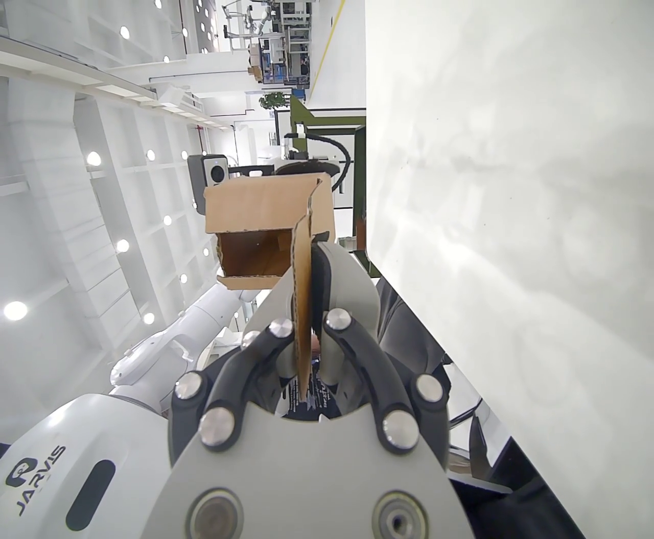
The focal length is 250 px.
Estimate depth: point (x=475, y=276). Answer: Roughly 27.1 centimetres from the viewpoint.
What's nearer the camera in this picture, point (x=136, y=67) or the carton at (x=260, y=215)? Answer: It's the carton at (x=260, y=215).
Give me the depth of point (x=66, y=307). Answer: Looks like 308.0 centimetres.
Has point (x=479, y=164) got more than 50 centimetres of space between it and the camera? (yes/no) Answer: no
Next: point (x=468, y=100) or point (x=535, y=341), which is closer to the camera? Answer: Looks like point (x=535, y=341).
Does point (x=113, y=75) fall at a range of less than 200 centimetres from the camera? (yes/no) Answer: no
